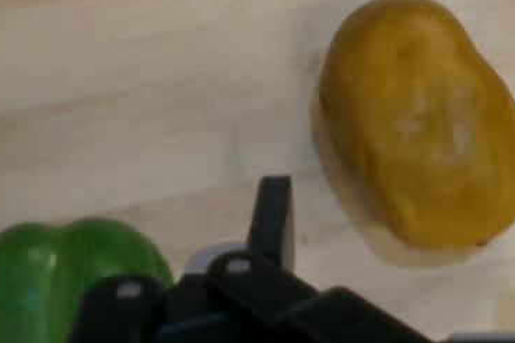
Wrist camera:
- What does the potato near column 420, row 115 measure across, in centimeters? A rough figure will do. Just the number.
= 6
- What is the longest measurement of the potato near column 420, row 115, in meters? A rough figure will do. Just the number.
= 0.09
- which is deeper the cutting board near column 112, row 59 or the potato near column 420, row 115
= cutting board
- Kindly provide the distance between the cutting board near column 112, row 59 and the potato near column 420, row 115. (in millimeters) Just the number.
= 141
